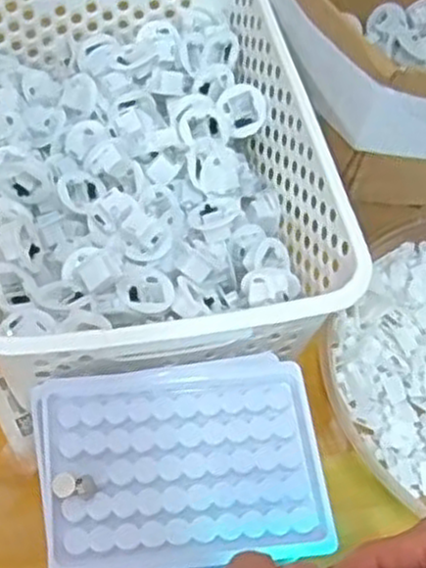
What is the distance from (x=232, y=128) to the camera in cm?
50.9

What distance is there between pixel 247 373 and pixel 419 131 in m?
0.174

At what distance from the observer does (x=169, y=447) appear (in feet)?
1.182

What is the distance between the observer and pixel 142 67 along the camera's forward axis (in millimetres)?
534

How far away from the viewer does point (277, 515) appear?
34.8 cm

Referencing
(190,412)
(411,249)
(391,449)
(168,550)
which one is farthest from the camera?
(411,249)

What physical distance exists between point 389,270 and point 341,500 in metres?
0.155

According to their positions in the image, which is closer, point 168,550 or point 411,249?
point 168,550

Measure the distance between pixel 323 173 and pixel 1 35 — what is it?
0.879 ft

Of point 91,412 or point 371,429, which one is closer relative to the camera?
point 91,412

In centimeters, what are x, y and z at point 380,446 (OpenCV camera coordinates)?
(9.9, 9.7, 45.2)

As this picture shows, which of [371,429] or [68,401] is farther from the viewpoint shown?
[371,429]

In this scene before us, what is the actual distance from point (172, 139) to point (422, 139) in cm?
15.2

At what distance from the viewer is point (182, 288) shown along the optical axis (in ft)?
1.391

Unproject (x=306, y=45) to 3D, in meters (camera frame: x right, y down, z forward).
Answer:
(0.055, -0.141, 0.473)

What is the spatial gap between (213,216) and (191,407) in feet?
0.468

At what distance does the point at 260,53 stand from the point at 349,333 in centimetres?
19.1

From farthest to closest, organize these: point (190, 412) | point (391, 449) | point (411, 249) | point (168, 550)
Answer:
1. point (411, 249)
2. point (391, 449)
3. point (190, 412)
4. point (168, 550)

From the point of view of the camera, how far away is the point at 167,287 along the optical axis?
0.431 m

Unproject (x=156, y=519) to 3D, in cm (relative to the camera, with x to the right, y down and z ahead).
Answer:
(-2.6, 10.9, 34.1)

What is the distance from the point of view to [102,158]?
484mm

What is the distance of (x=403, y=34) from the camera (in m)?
0.635

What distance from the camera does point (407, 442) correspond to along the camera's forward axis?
45.4cm
